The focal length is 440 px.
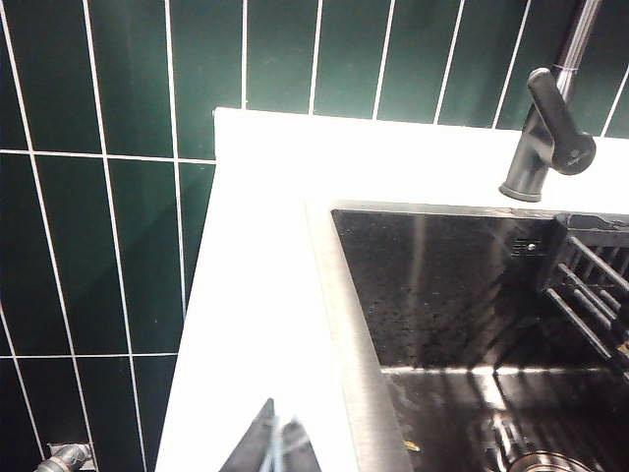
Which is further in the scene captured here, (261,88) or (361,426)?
(261,88)

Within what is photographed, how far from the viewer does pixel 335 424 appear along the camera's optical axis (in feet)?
0.696

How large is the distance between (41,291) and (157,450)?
33.4cm

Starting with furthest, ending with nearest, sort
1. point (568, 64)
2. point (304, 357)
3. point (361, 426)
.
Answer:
point (568, 64), point (304, 357), point (361, 426)

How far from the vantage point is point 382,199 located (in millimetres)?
470

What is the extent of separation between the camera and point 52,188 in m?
0.526

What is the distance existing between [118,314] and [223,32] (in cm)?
39.1

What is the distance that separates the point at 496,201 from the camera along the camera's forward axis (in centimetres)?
49.9

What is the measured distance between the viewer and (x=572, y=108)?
56.8 centimetres

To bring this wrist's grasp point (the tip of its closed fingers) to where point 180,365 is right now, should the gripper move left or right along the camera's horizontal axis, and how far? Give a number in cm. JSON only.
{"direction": "left", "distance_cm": 6.4}

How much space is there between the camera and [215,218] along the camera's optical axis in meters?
0.384

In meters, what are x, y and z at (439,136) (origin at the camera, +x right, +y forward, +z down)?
(0.143, 0.546, -0.123)

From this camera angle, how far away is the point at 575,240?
17.32 inches

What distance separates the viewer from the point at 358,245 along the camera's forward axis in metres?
0.446

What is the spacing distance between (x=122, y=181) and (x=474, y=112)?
432 millimetres

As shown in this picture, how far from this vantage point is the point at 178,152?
0.524 m

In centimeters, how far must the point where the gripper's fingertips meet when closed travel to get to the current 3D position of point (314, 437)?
12.2

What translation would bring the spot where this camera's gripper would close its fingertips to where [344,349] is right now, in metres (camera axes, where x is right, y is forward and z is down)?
(0.022, 0.159, 0.026)

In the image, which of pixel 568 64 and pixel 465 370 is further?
pixel 465 370

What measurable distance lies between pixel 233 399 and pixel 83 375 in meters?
0.548

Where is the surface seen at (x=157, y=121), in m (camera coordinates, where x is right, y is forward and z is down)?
(-0.187, 0.506, -0.131)

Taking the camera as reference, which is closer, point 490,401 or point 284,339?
point 284,339

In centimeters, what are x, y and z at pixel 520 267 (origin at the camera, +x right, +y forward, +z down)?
(21.3, 48.3, 3.3)

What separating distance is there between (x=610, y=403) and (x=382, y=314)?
0.969ft

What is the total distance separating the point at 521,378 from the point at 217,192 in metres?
0.421

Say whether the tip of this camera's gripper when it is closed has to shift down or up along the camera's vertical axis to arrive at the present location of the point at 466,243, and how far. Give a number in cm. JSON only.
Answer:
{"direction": "up", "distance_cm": 3.1}

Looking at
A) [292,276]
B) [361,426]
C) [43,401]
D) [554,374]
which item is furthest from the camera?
[43,401]
